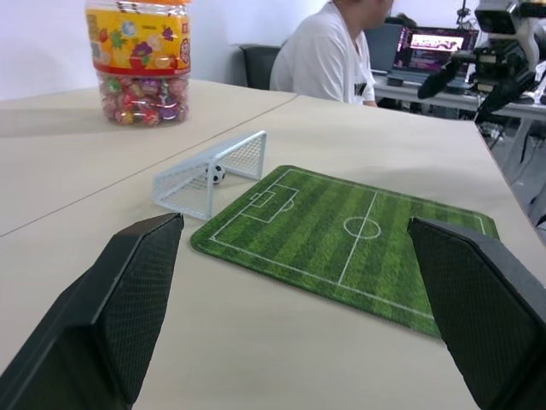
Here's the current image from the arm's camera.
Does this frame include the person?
yes
